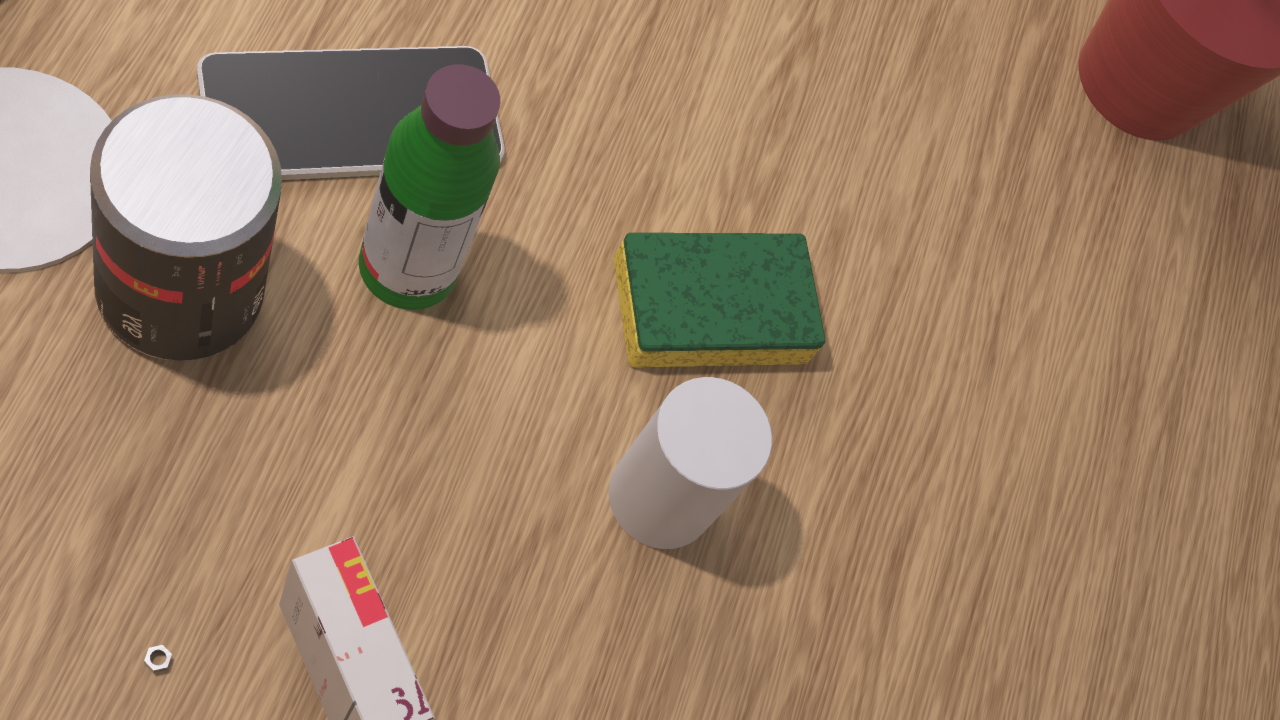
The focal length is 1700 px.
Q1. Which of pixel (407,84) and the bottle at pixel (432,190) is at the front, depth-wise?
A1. bottle at pixel (432,190)

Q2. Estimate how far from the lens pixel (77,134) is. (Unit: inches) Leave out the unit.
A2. 30.8

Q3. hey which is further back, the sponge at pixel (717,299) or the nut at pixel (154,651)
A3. sponge

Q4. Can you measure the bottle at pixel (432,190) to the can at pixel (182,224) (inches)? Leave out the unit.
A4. 4.0

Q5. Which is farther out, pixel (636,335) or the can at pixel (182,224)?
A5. pixel (636,335)

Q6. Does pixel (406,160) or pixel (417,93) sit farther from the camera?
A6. pixel (417,93)

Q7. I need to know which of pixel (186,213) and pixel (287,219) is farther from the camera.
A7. pixel (287,219)

